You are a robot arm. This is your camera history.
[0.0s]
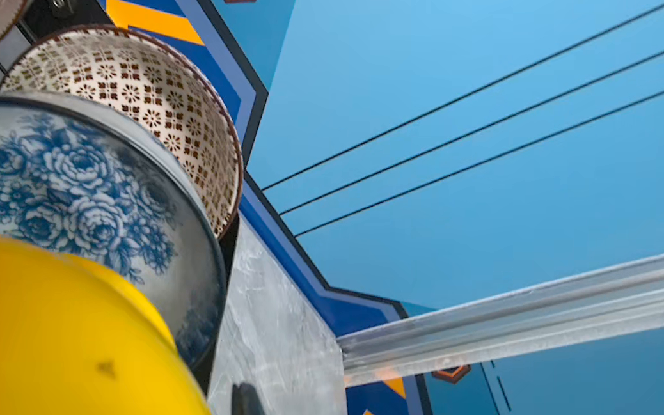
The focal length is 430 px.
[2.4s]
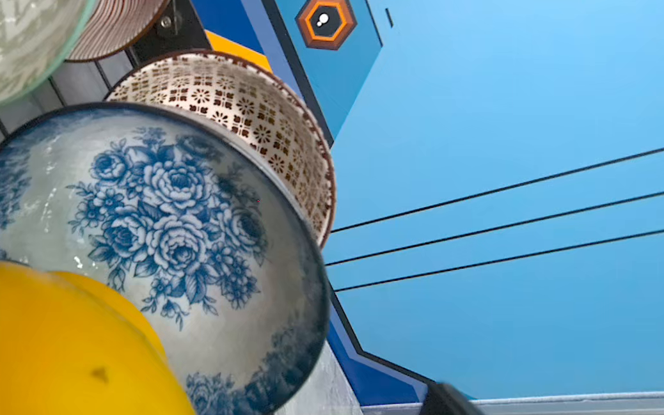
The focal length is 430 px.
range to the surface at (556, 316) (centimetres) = 49.5
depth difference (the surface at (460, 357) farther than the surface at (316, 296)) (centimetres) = 40.5
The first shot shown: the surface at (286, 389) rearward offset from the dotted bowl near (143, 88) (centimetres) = 23.0
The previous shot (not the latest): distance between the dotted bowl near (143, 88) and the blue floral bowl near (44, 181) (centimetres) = 5.3
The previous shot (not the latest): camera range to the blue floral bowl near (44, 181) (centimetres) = 14.5
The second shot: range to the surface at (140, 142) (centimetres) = 14.1
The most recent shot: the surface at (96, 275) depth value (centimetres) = 16.0
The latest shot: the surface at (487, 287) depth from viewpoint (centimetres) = 48.2
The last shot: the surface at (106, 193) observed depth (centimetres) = 15.1
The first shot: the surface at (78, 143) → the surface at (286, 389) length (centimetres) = 31.1
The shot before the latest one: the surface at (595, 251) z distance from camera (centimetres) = 53.5
